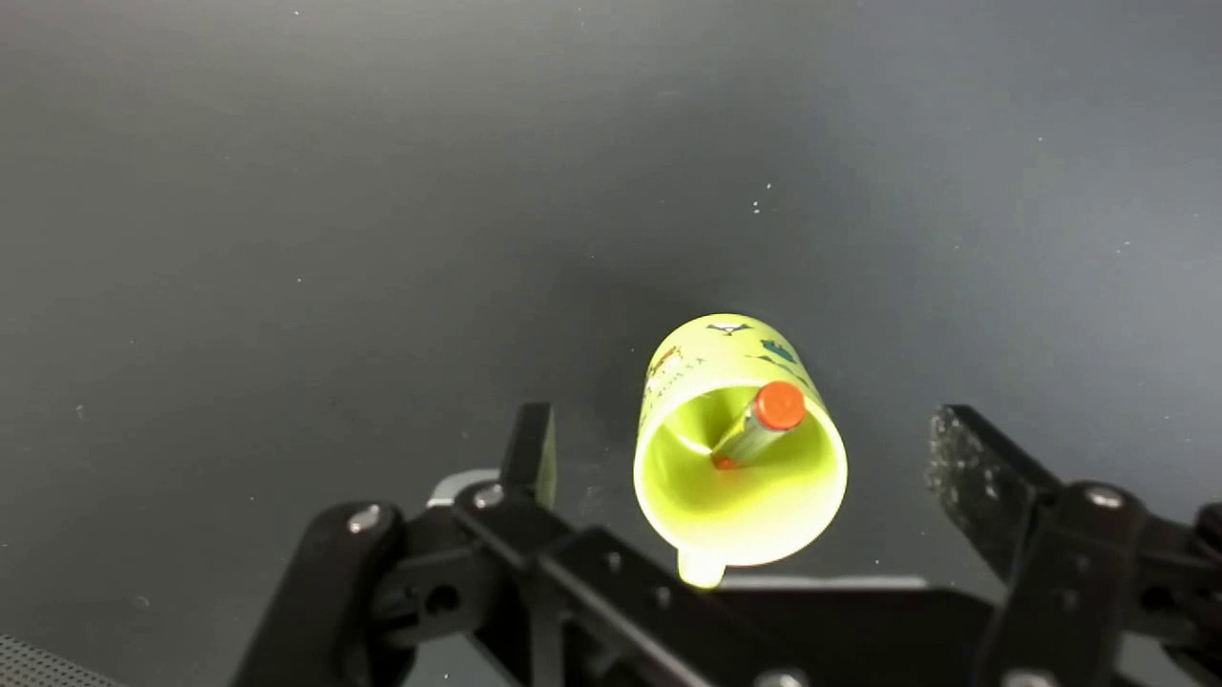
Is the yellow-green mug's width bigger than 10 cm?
Nope.
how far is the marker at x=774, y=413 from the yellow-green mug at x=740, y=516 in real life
9.0 cm.
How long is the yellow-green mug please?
12.1 cm.
